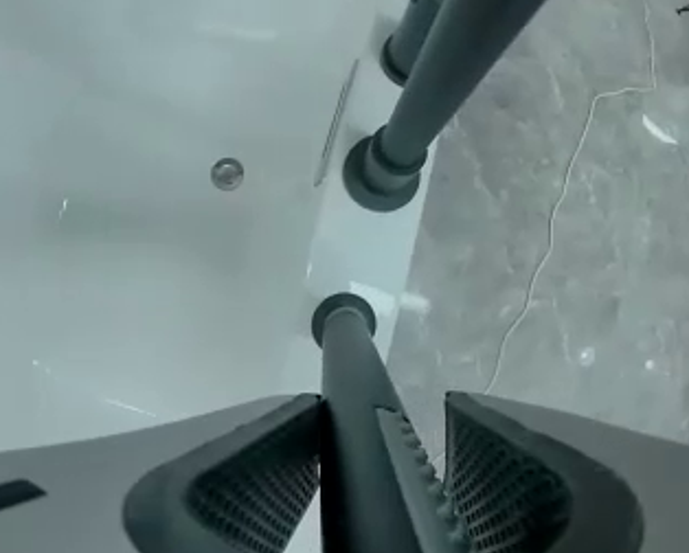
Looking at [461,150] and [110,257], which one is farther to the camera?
[461,150]

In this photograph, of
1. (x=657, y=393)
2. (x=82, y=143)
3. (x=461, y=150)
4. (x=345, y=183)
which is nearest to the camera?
(x=345, y=183)

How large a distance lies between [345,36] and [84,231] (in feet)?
2.345

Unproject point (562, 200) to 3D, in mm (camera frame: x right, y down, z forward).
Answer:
(684, -224, 893)

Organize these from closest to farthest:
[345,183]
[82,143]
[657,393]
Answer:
[345,183]
[82,143]
[657,393]

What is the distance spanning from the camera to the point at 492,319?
89.7cm

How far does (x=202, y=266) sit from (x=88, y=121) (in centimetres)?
42.1

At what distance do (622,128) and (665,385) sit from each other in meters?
1.064

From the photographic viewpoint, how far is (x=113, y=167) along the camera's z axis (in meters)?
0.624

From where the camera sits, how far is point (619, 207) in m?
0.917

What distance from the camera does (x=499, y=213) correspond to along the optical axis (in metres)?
0.877

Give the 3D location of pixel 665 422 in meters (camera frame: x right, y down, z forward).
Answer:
(1.345, 0.688, 1.020)

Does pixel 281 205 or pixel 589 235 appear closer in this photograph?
pixel 281 205

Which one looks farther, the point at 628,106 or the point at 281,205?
the point at 628,106

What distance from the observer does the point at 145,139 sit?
62.5 cm

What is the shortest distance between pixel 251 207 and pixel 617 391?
134.3cm

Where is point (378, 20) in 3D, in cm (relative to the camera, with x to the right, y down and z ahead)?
(2.4, -20.6, 22.1)

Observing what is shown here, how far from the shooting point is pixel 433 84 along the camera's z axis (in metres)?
0.114

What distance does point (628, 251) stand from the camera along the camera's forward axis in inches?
36.73

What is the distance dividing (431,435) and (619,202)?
1002 millimetres

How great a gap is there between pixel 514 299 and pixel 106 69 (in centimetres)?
120.4

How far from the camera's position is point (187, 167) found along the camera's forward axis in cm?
64.4

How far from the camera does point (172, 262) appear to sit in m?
0.664
